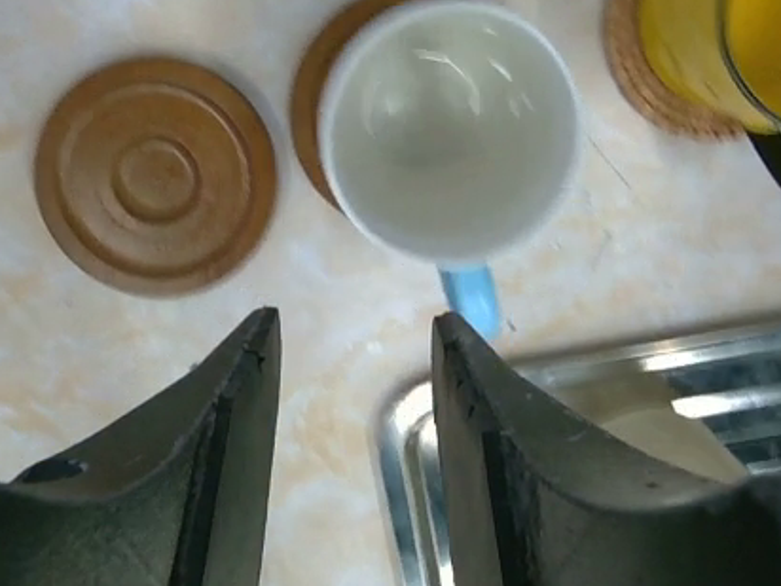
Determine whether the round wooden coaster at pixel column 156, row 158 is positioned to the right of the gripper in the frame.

No

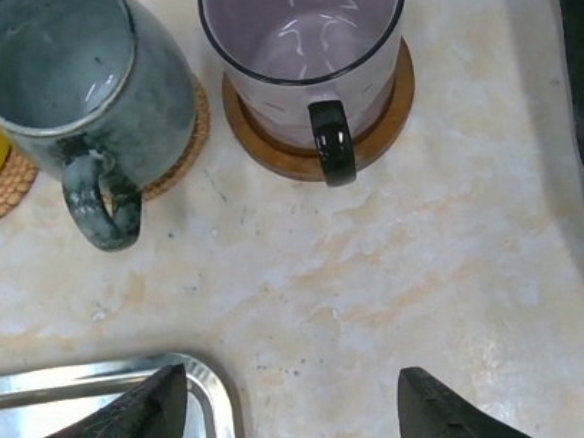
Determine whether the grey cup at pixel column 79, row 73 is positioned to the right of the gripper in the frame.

No

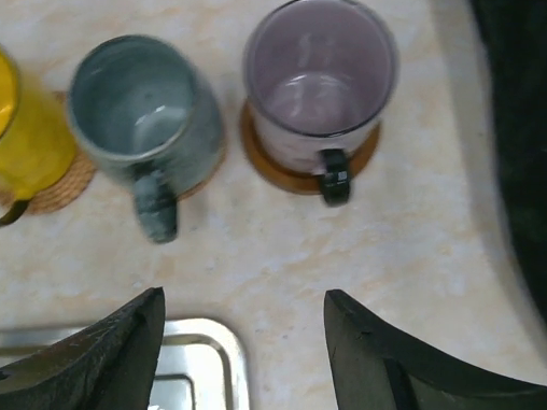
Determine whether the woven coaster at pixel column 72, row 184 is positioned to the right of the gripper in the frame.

No

